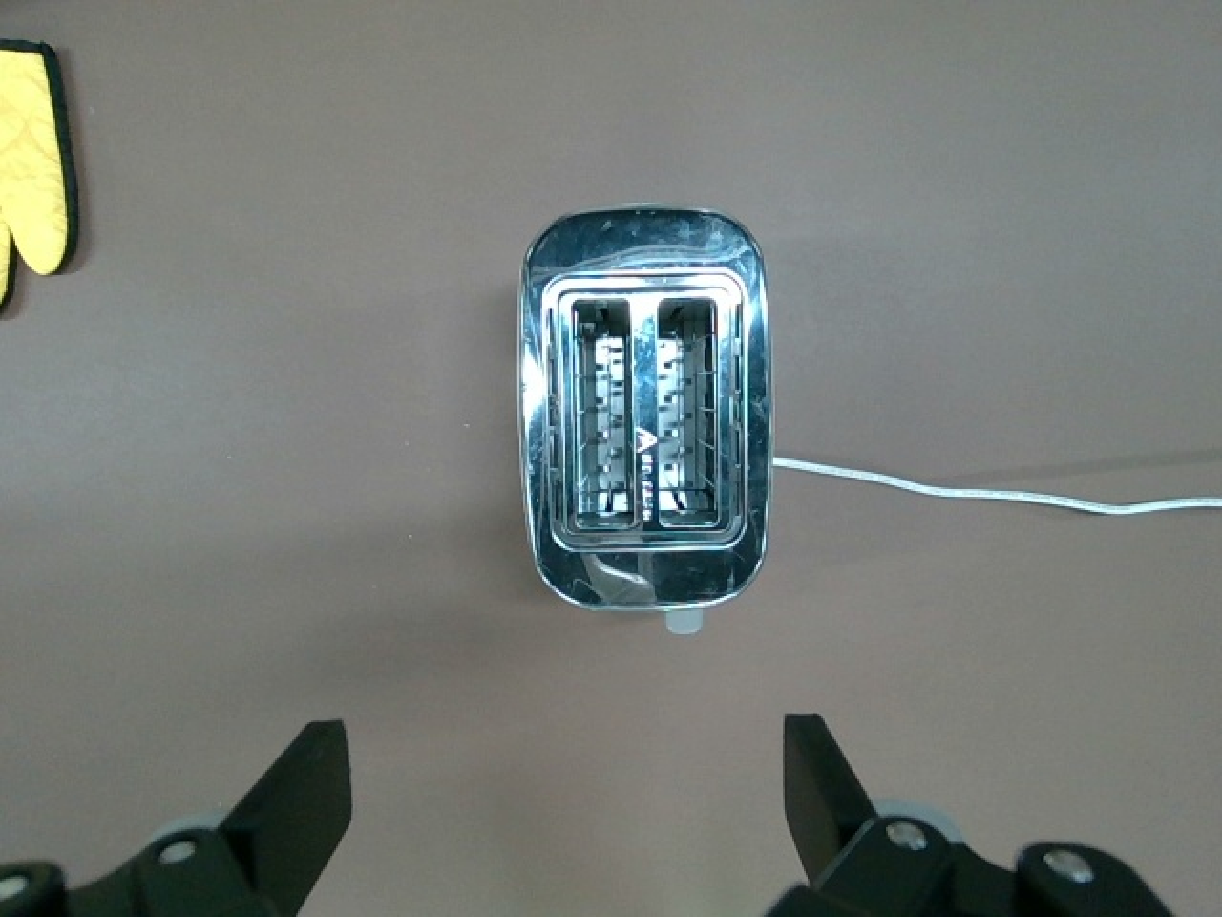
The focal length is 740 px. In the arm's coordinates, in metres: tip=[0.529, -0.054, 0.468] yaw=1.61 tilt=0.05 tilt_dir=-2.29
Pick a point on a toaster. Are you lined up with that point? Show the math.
Toaster: pixel (646, 432)
Spot straight below the gripper: (610, 515)
Error right in the picture ~ 0.023 m
Error up in the picture ~ 0.053 m
Picture right, in the arm's axes = (cos(yaw), sin(yaw)) = (cos(1.61), sin(1.61)) = (-0.039, 0.999)
Picture up, in the arm's axes = (-sin(yaw), cos(yaw)) = (-0.999, -0.039)
Move = error right * picture right + error up * picture up = 0.023 * (-0.039, 0.999) + 0.053 * (-0.999, -0.039) = (-0.054, 0.021) m
New position = tip + move = (0.529, -0.054) + (-0.054, 0.021) = (0.475, -0.033) m
Length of the move = sqrt((-0.054)**2 + 0.021**2) = 0.058 m
Lined up (within 0.02 m)? 0.058 >= 0.02, so no
